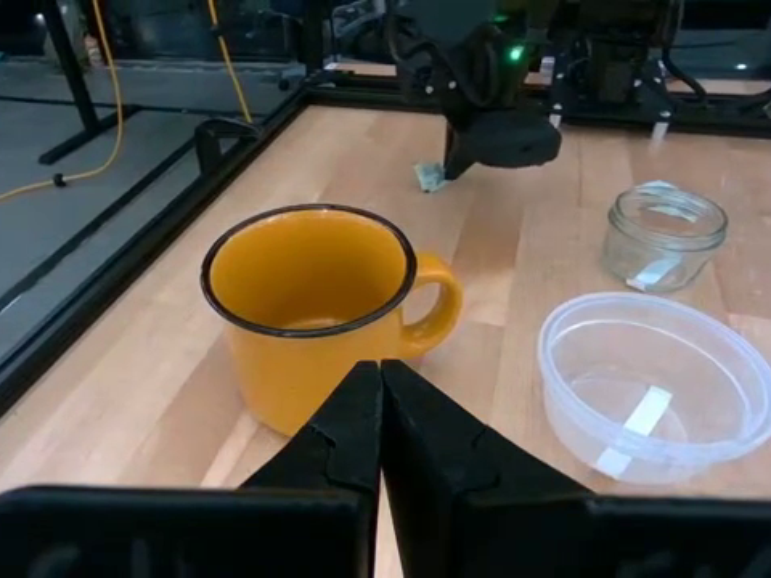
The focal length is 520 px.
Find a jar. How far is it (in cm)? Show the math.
Pixel: (669, 223)
Edge pixels: (608, 212), (706, 261)
Apparent size = sqrt((706 - 608)**2 + (261 - 212)**2) = 110 px
True size ~ 7.3 cm
Distance = focal length * true size / apparent size = 520 * 7.3 / 110 = 34.5 cm
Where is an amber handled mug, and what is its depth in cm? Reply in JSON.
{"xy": [315, 270], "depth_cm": 32.4}
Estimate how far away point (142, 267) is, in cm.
43.3
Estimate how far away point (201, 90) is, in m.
3.261
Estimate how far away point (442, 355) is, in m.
0.343
